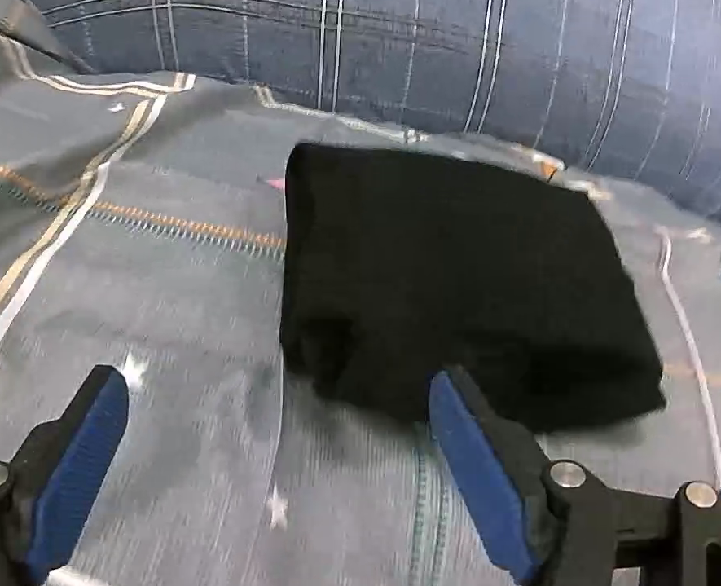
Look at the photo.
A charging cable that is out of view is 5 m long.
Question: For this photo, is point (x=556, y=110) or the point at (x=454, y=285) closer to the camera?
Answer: The point at (x=454, y=285)

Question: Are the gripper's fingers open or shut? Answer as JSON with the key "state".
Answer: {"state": "open"}

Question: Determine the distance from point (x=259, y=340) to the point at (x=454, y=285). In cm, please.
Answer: Around 9.6 cm

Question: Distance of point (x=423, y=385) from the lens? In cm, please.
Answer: Around 19.5 cm

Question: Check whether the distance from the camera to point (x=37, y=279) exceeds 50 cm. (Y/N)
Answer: N

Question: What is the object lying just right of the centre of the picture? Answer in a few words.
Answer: A piece of black fabric

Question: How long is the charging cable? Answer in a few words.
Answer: 5 m

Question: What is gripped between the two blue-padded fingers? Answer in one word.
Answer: Nothing

